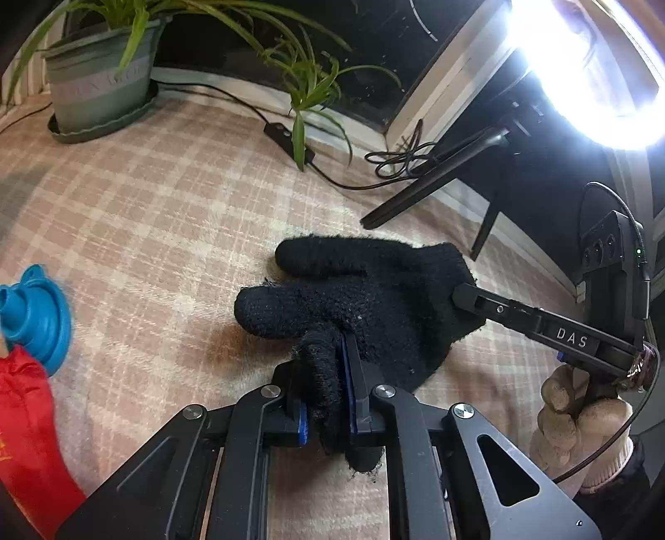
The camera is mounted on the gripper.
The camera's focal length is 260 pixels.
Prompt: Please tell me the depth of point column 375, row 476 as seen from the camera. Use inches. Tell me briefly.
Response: Point column 375, row 476 has a depth from the camera of 4.7in.

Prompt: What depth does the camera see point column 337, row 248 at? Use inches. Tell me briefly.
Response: The camera is separated from point column 337, row 248 by 6.5in.

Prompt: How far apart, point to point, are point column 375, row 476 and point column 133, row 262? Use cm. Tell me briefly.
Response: As the crow flies, point column 375, row 476 to point column 133, row 262 is 19.9cm.

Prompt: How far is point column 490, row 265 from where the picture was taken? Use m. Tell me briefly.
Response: From the viewpoint of this photo, point column 490, row 265 is 0.312m away.

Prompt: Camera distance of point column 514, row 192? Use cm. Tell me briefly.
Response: From where the picture was taken, point column 514, row 192 is about 36.0cm away.

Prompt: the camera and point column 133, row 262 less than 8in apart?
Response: Yes.

